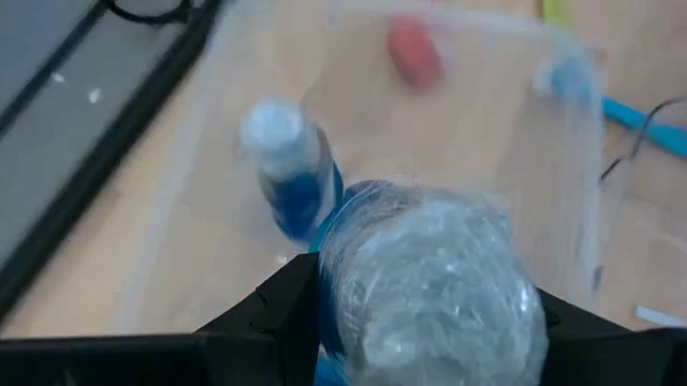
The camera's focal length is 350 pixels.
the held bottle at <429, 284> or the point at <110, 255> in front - The held bottle at <429, 284>.
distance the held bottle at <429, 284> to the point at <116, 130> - 35 cm.
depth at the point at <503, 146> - 31 cm.
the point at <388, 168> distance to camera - 31 cm.
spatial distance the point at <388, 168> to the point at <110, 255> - 25 cm.
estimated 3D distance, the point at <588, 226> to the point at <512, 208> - 7 cm.
